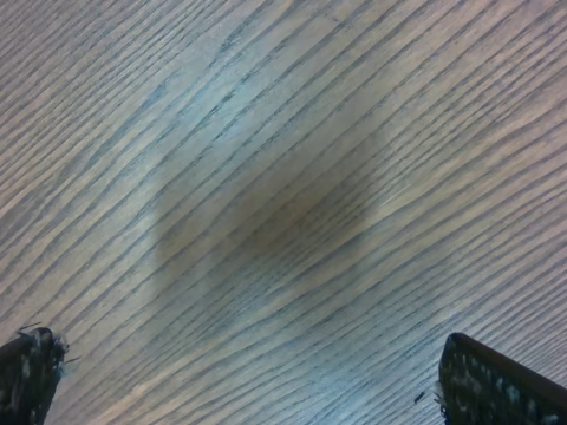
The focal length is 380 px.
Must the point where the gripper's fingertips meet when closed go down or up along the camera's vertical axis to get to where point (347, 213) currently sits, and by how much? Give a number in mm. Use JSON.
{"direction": "up", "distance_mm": 34}

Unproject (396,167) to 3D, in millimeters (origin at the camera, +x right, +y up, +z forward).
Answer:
(57, 23, 200)

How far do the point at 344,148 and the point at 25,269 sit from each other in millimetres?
183

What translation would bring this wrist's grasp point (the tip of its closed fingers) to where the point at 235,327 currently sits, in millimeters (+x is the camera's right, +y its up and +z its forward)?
(-19, -28, 114)

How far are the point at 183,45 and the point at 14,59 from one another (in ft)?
0.28

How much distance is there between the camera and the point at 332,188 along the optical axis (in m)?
0.20

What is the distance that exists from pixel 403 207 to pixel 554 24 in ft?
0.37

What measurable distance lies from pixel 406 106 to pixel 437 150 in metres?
0.03

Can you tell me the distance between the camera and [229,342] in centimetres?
20.9

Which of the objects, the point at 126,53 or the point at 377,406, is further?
the point at 377,406

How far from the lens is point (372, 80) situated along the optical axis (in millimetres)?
193

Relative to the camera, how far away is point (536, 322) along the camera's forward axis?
215 mm

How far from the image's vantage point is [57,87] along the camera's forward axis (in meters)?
0.19

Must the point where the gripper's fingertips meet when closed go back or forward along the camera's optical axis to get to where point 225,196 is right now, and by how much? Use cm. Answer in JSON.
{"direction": "forward", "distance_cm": 10.3}

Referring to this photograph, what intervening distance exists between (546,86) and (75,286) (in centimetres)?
26.4

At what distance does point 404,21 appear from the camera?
19.0 centimetres

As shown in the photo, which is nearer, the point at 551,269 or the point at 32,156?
the point at 32,156

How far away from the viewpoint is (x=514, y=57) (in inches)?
7.67

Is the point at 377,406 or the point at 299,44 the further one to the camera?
the point at 377,406

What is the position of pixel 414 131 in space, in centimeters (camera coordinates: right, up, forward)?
(6.5, 4.1, 19.8)

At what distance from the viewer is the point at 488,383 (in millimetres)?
80

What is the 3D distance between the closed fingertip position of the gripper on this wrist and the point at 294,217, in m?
0.11

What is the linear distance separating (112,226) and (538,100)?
0.741 feet

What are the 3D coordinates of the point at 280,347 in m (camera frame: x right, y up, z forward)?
(-0.002, -0.074, 0.211)

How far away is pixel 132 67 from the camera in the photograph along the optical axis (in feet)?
0.61
